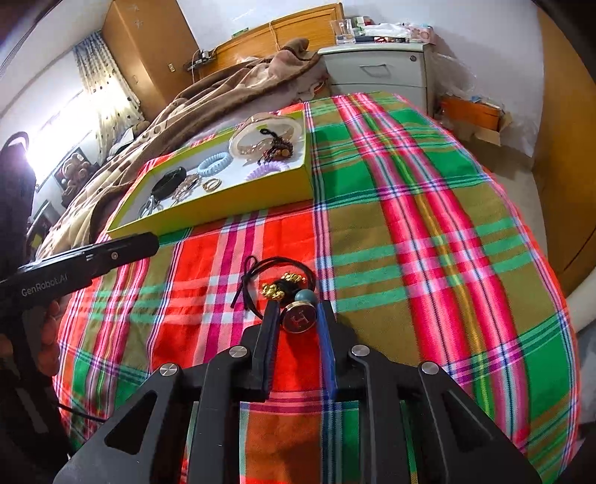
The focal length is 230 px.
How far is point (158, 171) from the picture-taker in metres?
0.32

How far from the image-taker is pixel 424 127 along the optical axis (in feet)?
0.70

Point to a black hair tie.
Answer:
(283, 283)

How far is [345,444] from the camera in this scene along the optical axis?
77 mm

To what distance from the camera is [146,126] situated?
1748 mm

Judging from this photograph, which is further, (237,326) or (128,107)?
(128,107)

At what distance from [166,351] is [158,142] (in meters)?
0.62

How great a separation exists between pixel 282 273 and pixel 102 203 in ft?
1.92

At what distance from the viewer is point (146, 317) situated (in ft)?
0.54

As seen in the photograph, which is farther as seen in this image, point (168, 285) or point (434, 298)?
point (168, 285)

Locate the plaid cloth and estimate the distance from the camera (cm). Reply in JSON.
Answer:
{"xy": [409, 223], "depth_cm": 14.7}

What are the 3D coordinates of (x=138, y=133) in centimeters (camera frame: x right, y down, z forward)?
(-161.3, -118.7, 170.3)

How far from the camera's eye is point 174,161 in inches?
12.23

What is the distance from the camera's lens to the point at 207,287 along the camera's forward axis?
6.50 inches

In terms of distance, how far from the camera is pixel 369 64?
582 millimetres

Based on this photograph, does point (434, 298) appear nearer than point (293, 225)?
Yes

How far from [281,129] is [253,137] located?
0.114 ft

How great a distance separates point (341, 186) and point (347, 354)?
0.14m

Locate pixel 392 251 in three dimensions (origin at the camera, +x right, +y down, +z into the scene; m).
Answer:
(0.062, 0.001, 0.139)
